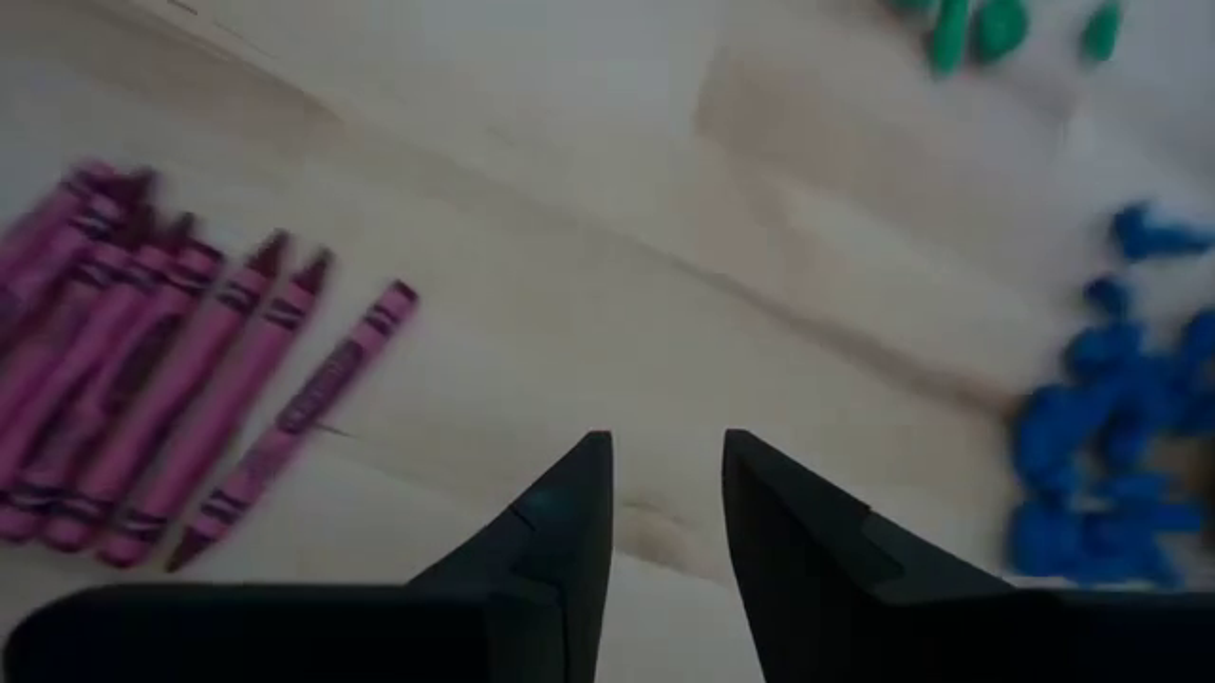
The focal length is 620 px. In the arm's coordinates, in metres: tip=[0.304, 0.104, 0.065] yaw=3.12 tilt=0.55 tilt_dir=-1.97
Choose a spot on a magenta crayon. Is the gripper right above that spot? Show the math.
Magenta crayon: at (82, 511)
Where the gripper would land: (591, 442)
Offset right in the image ≈ -0.128 m
Offset up in the image ≈ -0.017 m
Image right, in the arm's axes = (cos(yaw), sin(yaw)) = (cos(3.12), sin(3.12)) = (-1.000, 0.022)
Image up, in the arm's axes = (-sin(yaw), cos(yaw)) = (-0.022, -1.000)
Move = offset right × image right + offset up × image up = -0.128 × (-1.000, 0.022) + (-0.017) × (-0.022, -1.000) = (0.128, 0.014) m
New position = tip + move = (0.304, 0.104) + (0.128, 0.014) = (0.432, 0.118) m
Distance to move = √(0.128² + 0.014²) = 0.129 m
Lined up (within 0.02 m)? 0.129 ≥ 0.02, so no
